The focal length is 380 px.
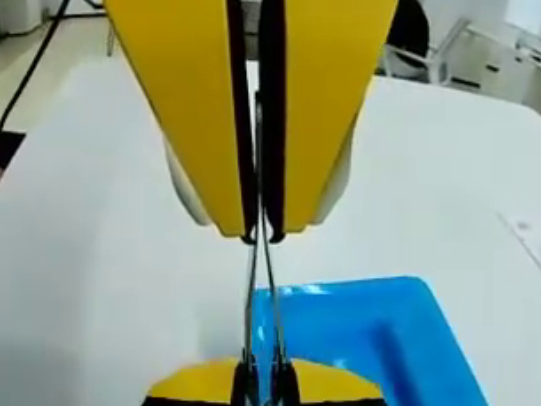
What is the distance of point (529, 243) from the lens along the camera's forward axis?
14.50 inches

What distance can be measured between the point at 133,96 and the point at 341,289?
0.42 m

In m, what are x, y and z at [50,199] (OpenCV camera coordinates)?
(-0.204, -0.002, 0.306)

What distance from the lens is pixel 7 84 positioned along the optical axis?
7.024 feet

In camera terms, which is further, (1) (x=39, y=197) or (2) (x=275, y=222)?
(1) (x=39, y=197)

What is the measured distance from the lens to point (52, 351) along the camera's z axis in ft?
0.65

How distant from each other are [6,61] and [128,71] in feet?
9.84

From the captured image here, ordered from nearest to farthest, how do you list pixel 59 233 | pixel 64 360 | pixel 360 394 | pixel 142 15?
pixel 142 15 < pixel 360 394 < pixel 64 360 < pixel 59 233

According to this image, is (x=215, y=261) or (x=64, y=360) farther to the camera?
(x=215, y=261)

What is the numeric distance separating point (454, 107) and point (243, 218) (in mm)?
780

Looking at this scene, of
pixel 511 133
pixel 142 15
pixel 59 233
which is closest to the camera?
pixel 142 15

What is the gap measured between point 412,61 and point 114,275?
2.17 meters

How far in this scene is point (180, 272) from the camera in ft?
0.90

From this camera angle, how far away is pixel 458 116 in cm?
66.5

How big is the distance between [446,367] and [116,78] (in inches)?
22.81

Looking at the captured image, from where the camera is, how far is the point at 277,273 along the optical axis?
28.8cm

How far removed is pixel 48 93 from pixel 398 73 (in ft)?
7.25

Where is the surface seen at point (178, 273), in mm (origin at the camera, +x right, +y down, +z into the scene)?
(-69, 53, 272)

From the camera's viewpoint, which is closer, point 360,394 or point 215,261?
point 360,394

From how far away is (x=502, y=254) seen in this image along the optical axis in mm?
347

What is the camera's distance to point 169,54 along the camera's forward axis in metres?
0.05

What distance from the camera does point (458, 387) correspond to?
179mm

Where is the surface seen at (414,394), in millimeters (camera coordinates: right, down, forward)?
(94, 127, 211)
